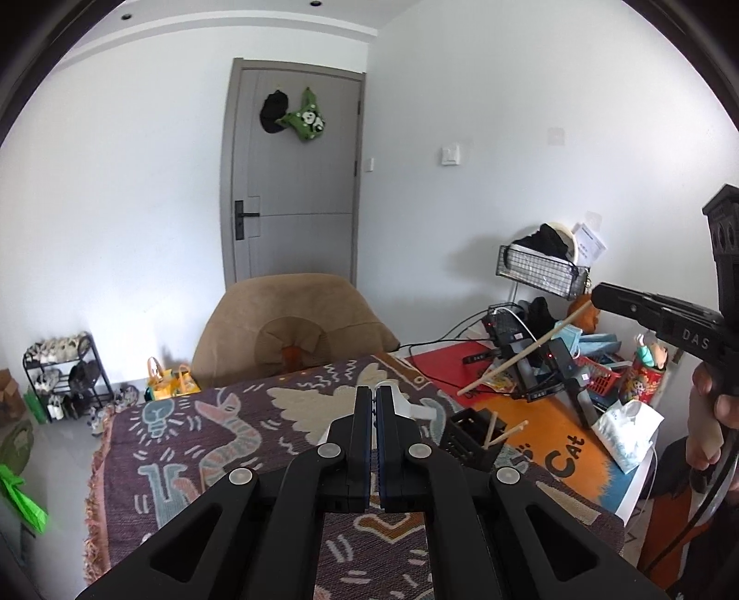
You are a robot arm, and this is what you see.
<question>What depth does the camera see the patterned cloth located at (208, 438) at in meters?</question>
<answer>It's 0.41 metres away.</answer>
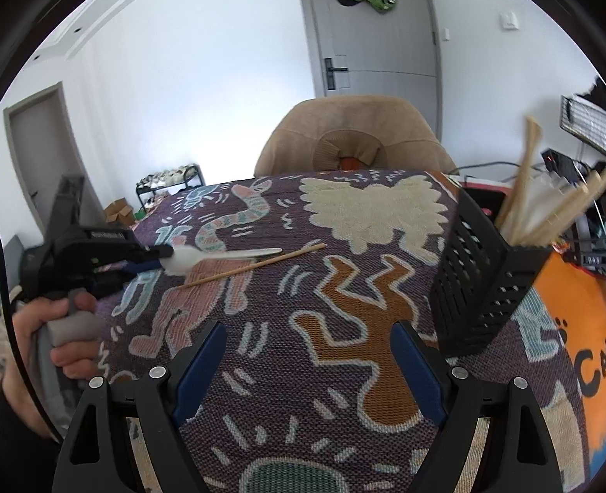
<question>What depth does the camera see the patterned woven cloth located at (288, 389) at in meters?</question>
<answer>It's 0.17 metres away.</answer>
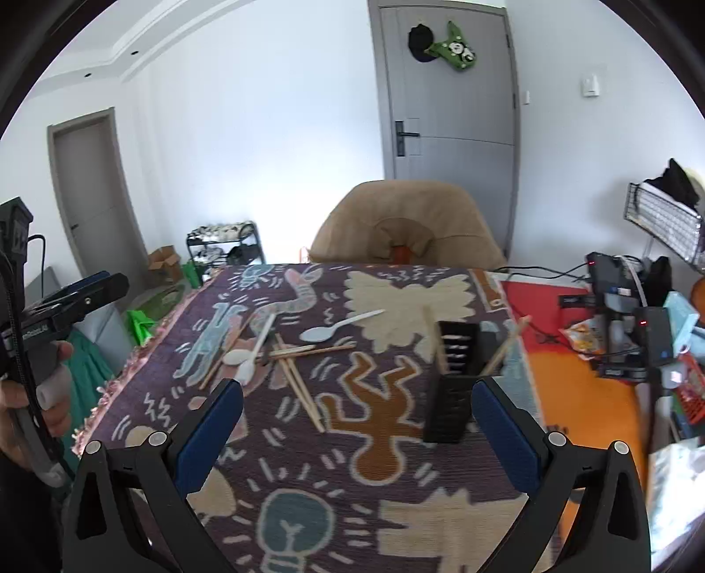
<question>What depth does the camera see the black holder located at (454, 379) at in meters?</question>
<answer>It's 0.21 metres away.</answer>
